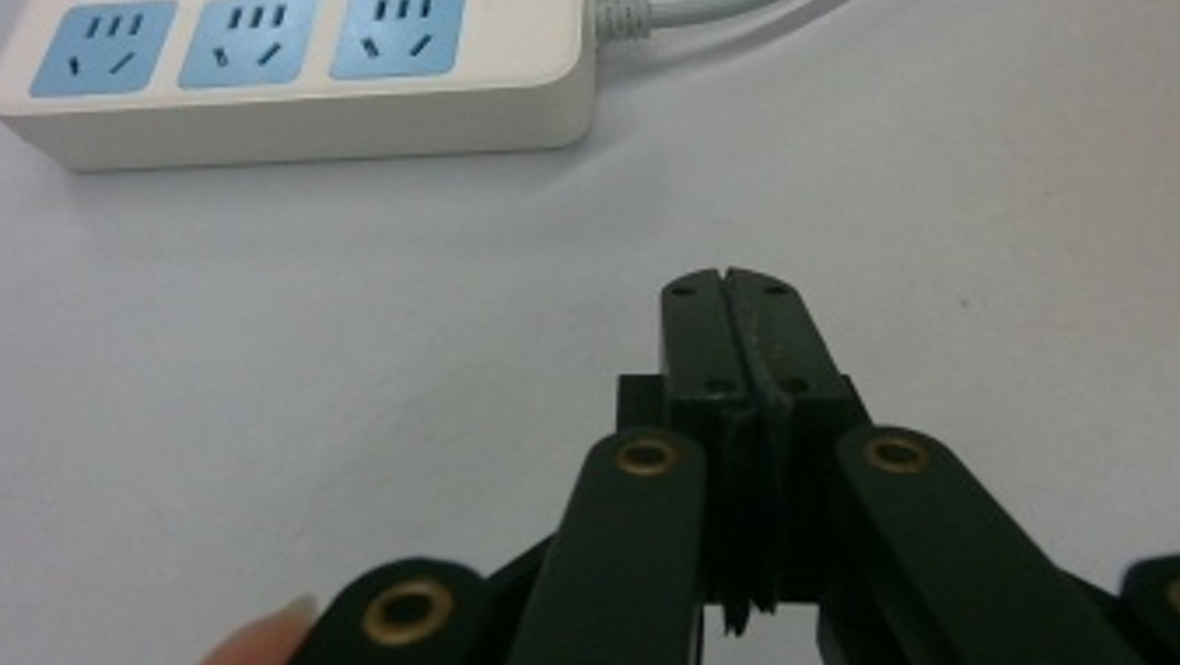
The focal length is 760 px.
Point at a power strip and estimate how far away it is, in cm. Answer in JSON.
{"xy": [369, 36], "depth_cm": 20.6}
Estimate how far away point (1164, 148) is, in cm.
21.5
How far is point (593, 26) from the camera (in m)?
0.219
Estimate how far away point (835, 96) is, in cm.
22.8
